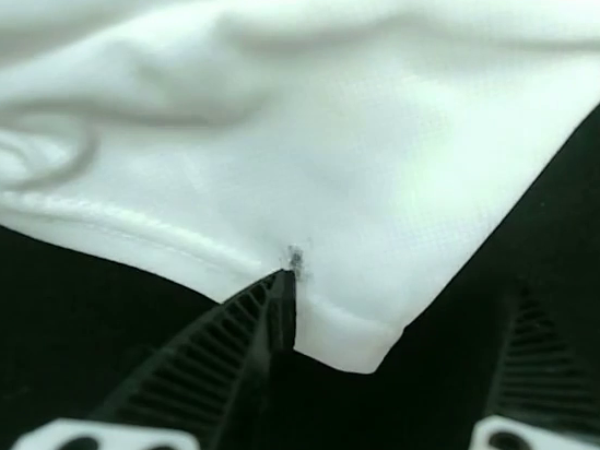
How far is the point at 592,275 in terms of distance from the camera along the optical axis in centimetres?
12.9

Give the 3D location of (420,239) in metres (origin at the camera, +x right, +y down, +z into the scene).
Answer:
(0.030, 0.004, 0.122)

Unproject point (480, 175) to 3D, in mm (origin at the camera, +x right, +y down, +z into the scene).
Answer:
(43, -12, 116)

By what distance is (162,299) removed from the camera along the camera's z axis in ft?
0.460

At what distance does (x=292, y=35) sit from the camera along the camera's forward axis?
0.109 meters

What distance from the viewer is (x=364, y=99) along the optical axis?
116mm

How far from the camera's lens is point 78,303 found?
15.0 cm

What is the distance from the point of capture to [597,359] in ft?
0.466

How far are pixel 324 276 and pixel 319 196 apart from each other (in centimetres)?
2.2

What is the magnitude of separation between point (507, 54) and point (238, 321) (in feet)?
0.273

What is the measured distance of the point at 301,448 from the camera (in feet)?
0.552

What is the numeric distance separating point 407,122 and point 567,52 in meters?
0.037

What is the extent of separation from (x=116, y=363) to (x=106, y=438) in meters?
0.088

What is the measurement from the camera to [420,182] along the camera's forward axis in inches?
4.70

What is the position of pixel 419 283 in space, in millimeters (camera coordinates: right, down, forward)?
(30, 15, 126)

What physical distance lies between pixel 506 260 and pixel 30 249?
0.128 meters

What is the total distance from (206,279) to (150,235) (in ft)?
0.062

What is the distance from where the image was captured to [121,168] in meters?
0.129
